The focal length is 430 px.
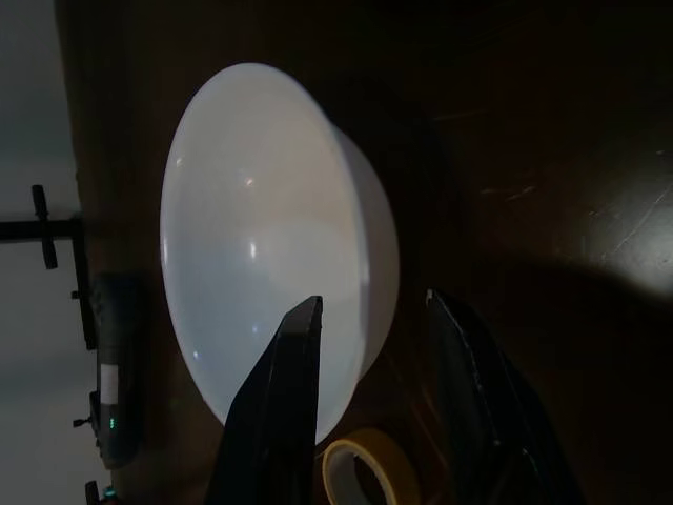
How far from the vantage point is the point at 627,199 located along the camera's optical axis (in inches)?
4.12

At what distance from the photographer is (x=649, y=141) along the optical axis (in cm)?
10.0

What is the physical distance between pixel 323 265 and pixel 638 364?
0.363 feet

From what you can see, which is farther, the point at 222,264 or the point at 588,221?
the point at 222,264

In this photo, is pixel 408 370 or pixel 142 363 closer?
pixel 408 370

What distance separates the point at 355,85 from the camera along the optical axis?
0.169m

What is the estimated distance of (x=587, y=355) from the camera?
11.5 centimetres

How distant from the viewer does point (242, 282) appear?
0.215 m

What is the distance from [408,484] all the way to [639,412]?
87mm

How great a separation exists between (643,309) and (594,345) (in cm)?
1.5

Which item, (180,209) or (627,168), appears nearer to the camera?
(627,168)

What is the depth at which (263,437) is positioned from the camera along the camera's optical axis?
0.219 feet

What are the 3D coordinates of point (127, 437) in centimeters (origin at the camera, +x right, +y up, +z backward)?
(-22.2, -19.0, -45.6)

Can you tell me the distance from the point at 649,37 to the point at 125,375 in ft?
1.514

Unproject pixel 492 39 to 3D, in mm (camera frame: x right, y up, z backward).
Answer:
(43, 61, -123)

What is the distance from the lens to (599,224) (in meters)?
0.110

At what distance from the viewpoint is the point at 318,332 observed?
0.300 feet

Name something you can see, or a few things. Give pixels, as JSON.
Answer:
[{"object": "yellow tape roll", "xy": [363, 472]}]
